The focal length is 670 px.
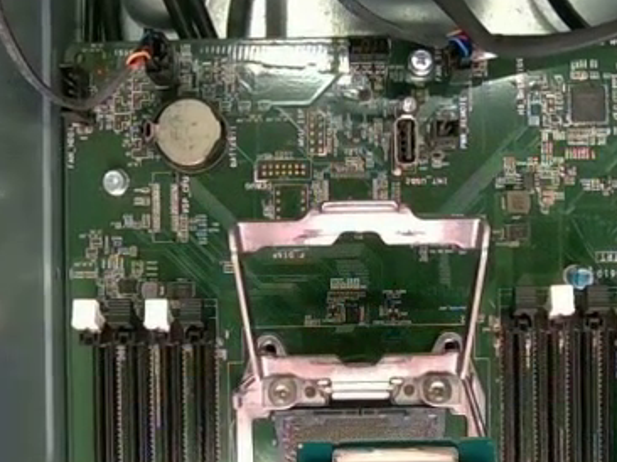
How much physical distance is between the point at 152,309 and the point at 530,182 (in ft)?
0.39

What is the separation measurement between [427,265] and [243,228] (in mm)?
57

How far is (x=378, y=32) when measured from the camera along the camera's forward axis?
0.22 meters

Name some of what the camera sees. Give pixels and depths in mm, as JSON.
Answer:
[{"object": "cpu cover", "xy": [358, 221], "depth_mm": 204}]

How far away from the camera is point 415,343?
0.661 feet

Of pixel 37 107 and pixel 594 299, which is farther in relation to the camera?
pixel 37 107

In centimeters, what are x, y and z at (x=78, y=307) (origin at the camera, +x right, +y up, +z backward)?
(-6.5, -2.2, -19.2)

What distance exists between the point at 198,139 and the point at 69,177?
43 mm

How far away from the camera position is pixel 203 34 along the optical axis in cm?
22.4

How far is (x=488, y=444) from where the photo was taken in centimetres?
14.1

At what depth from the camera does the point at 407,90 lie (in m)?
0.21

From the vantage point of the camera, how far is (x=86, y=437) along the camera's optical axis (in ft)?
0.67

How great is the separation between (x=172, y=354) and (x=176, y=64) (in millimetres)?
89

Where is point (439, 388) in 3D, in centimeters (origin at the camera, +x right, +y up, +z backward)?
(3.9, -4.7, -19.4)

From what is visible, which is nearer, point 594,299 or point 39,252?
point 594,299

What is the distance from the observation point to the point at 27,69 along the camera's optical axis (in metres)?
0.19

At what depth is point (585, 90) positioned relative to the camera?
7.99 inches
